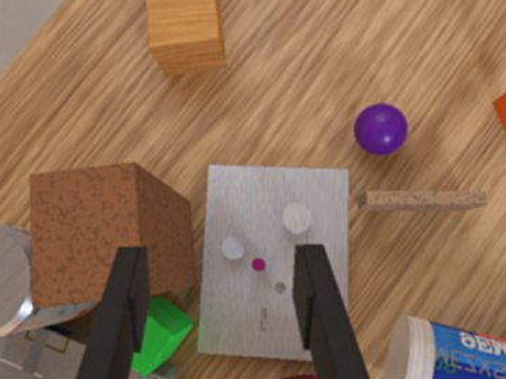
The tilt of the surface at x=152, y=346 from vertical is 89 degrees.
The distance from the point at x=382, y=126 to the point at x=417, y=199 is 5.8 cm.
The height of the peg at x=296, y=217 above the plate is 2.9 cm.
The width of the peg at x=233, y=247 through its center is 1.6 cm.
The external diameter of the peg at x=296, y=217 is 2.0 cm.
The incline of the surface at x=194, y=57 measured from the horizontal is 90 degrees.
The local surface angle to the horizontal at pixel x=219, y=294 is 0 degrees.
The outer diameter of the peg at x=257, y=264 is 0.9 cm.
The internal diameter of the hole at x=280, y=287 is 0.9 cm.
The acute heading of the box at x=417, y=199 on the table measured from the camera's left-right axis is 0 degrees.
